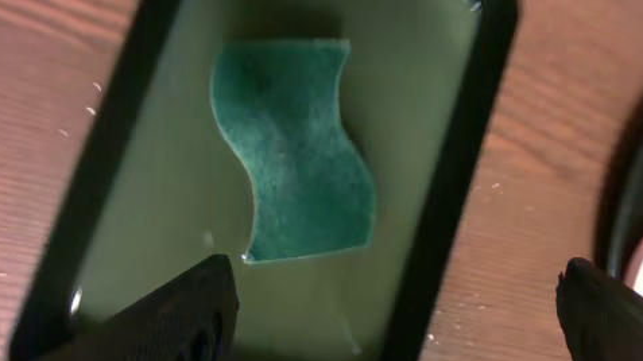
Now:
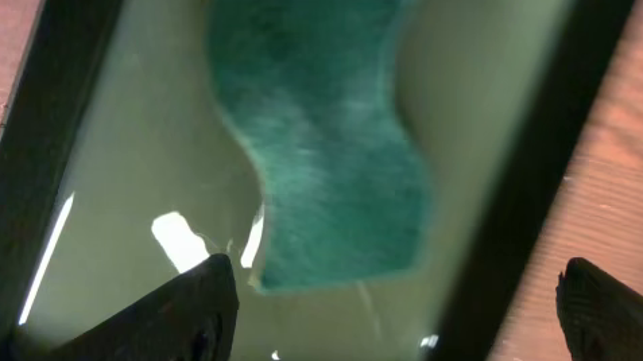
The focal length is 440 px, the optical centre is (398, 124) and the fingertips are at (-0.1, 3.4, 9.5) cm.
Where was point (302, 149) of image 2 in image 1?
[279, 153]
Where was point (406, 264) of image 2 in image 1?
[358, 242]
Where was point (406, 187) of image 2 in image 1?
[355, 183]
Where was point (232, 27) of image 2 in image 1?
[229, 73]
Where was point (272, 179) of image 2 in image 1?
[259, 179]
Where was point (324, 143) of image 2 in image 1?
[294, 150]
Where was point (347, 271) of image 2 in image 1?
[314, 246]
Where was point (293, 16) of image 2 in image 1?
[271, 64]
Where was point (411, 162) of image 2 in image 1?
[358, 165]
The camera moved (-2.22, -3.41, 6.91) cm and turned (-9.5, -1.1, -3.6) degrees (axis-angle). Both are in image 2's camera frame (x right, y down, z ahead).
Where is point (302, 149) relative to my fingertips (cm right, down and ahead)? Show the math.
Same point in image 1: (279, 153)
Lens distortion: small
Without the rotation = (279, 153) rotated by (9.5, 1.1, 3.6) degrees = (288, 73)
Disparity in y = 73 - 149 = -76 px
Pixels from centre = 73 - 124 = -51 px
Depth = (focal length * move down - pixels from centre * move ahead) / disparity = (440 * (-3.41) - (-51) * 6.91) / (-76) = (-1500.4 - (-352.41)) / (-76) = -1147.99 / (-76) = 15.1 cm
Right of the camera = (x - centre x) * depth / focal length = (302 - 398) * 15.1 / 440 = -3.3 cm
Down from the camera = (y - centre y) * depth / focal length = (149 - 124) * 15.1 / 440 = 0.9 cm
From the fingertips = (right, down, depth) - fingertips = (-3.3, 0.9, 15.1) - (-0.1, 3.4, 9.5) = (-3.2, -2.5, 5.6) cm
Would closing now pinch that exact spot? no
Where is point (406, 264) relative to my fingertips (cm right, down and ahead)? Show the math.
Same point in image 1: (358, 242)
Lens distortion: small
Without the rotation = (358, 242) rotated by (9.5, 1.1, 3.6) degrees = (363, 164)
Disparity in y = 164 - 264 = -100 px
Pixels from centre = 164 - 124 = 40 px
Depth = (focal length * move down - pixels from centre * move ahead) / disparity = (440 * (-3.41) - 40 * 6.91) / (-100) = (-1500.4 - 276.4) / (-100) = -1776.8 / (-100) = 17.8 cm
Right of the camera = (x - centre x) * depth / focal length = (406 - 398) * 17.8 / 440 = 0.3 cm
Down from the camera = (y - centre y) * depth / focal length = (264 - 124) * 17.8 / 440 = 5.7 cm
From the fingertips = (right, down, depth) - fingertips = (0.3, 5.7, 17.8) - (-0.1, 3.4, 9.5) = (0.4, 2.3, 8.3) cm
Would closing now pinch that exact spot? no
